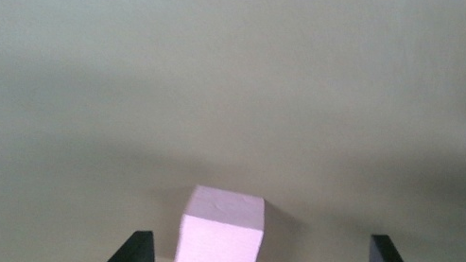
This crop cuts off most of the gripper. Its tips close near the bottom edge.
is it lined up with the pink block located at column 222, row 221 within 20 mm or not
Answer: No
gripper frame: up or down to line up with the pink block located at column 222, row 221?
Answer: Down
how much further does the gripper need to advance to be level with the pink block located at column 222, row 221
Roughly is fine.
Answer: About 100 mm
